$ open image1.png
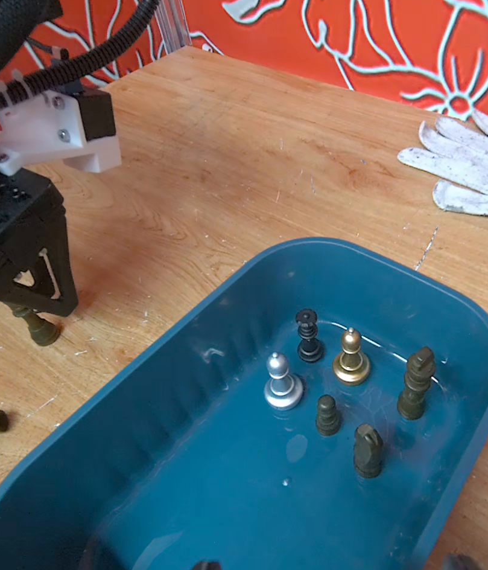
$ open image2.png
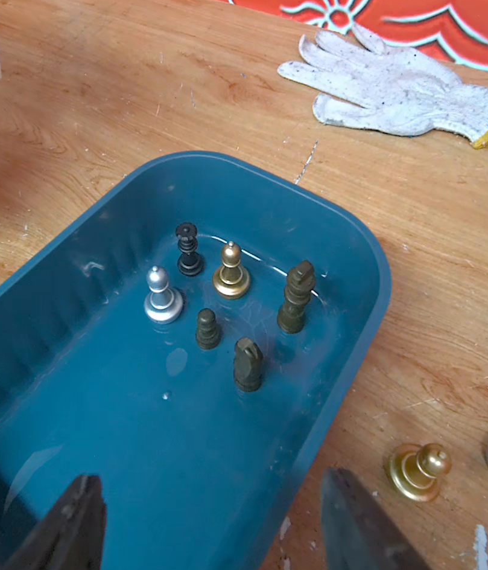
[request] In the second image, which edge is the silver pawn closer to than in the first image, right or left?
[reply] left
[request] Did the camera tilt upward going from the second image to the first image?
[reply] yes
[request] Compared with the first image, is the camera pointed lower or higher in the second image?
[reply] lower
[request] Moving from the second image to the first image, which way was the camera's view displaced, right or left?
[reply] left
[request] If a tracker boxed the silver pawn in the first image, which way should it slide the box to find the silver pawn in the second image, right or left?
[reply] left
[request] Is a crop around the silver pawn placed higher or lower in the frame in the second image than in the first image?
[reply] higher
